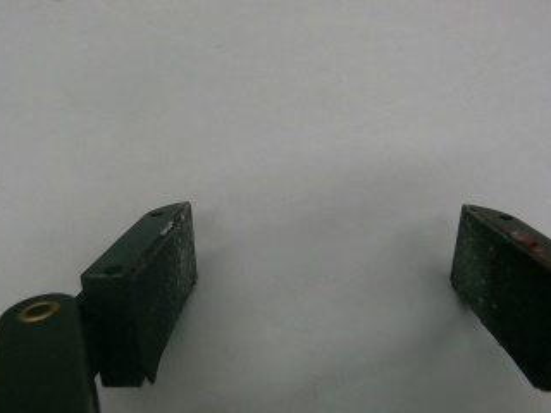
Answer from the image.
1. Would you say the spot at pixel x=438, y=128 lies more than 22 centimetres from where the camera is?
no
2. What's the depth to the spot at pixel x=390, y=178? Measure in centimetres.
Roughly 14.9 centimetres.
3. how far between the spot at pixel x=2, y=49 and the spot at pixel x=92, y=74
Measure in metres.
The distance is about 0.046 metres.
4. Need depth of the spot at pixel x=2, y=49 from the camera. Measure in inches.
About 6.9 inches from the camera.
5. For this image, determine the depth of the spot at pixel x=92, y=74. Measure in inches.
6.7 inches.
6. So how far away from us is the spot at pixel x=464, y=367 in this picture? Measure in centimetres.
About 12.5 centimetres from the camera.
